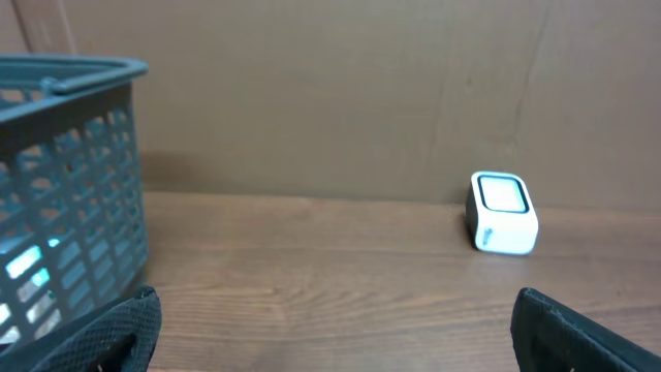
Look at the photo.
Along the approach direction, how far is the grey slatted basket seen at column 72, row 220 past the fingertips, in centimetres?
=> 17.4 centimetres.
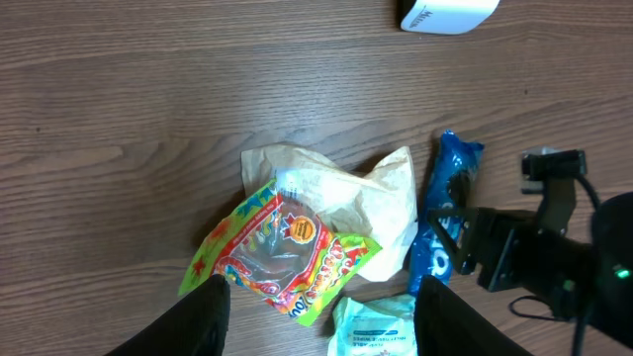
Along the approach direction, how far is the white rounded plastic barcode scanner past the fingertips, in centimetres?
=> 30.1 centimetres.
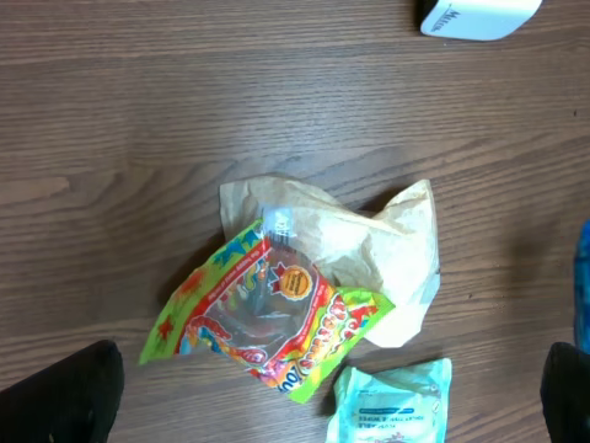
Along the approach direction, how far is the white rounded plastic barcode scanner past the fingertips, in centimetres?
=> 30.6 centimetres.
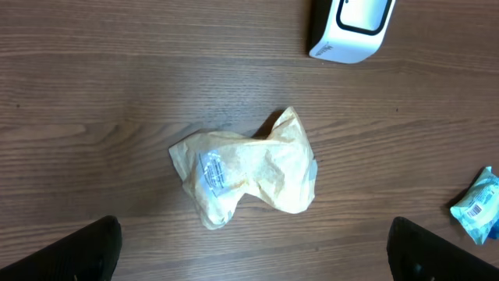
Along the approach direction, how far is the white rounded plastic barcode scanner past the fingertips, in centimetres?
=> 28.9 centimetres.
